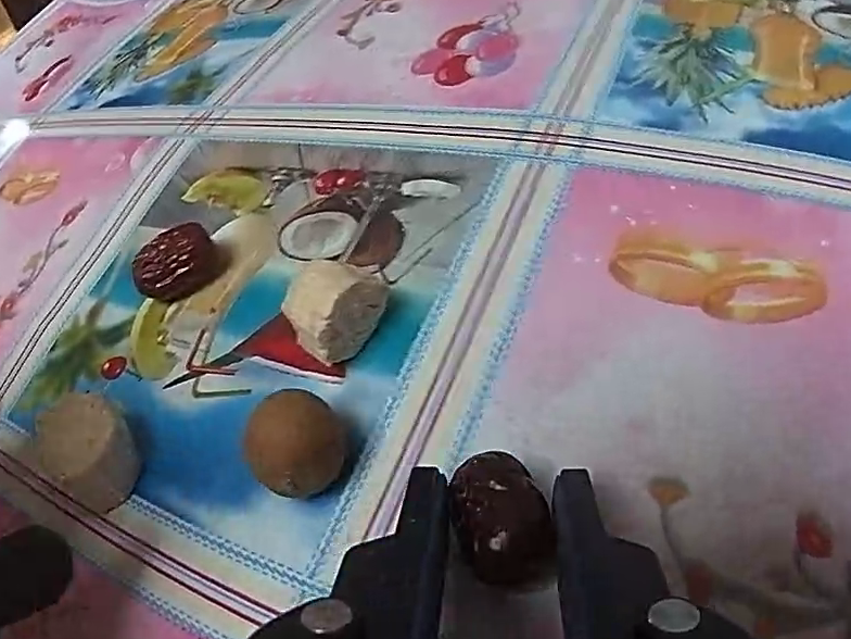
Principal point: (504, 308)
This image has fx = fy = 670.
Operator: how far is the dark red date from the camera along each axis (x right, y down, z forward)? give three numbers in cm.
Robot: 0.1, 3.8, 11.3
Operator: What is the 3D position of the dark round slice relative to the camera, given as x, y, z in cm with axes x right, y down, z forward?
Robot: -9.5, -1.6, 17.9
